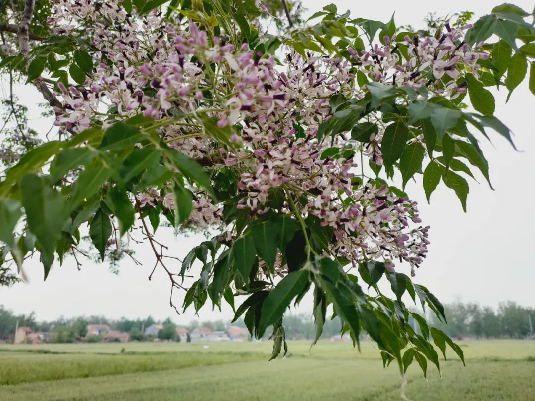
The span of the green leaf @ (44, 215) from edge to edge is 0.028 m.
Between the green leaf @ (44, 215) and the flower cluster @ (423, 61), the nearer to the camera turns out to be the green leaf.
Measured end to end, the green leaf @ (44, 215) is approximately 0.075 m.
The small branch fork @ (160, 257) appears at a camera distance of 0.859 m.
The small branch fork @ (160, 257) and the flower cluster @ (423, 61) are 0.428 m apart.
